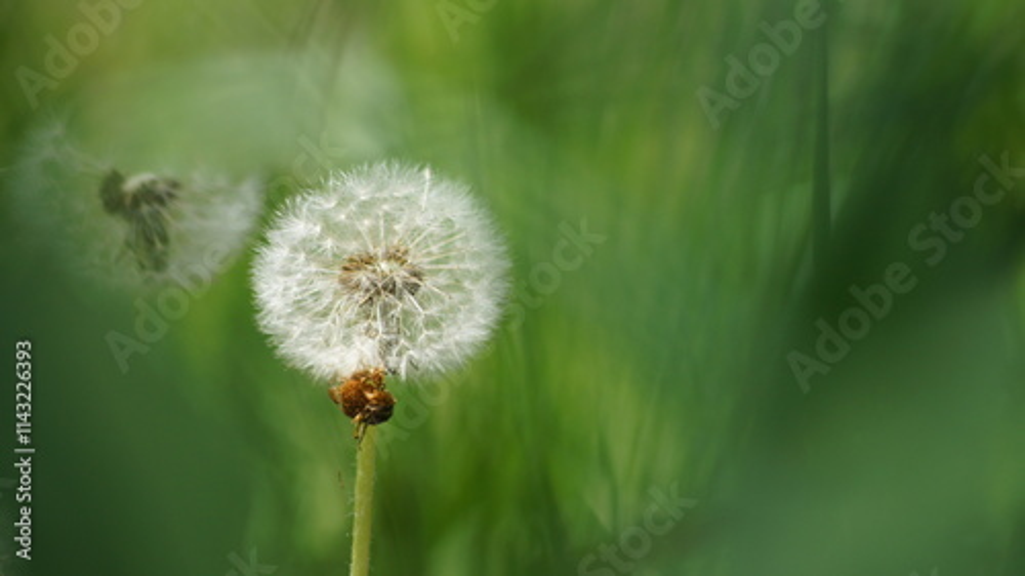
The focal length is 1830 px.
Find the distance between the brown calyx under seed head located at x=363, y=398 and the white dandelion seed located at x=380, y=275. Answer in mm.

38 mm

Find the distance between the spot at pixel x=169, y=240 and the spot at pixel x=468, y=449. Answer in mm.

80 mm

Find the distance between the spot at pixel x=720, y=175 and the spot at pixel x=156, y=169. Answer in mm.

121 mm

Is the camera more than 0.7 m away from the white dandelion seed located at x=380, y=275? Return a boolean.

False

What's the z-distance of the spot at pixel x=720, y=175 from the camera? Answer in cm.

34.6 cm

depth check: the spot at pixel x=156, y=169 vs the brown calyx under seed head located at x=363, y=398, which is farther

The spot at pixel x=156, y=169

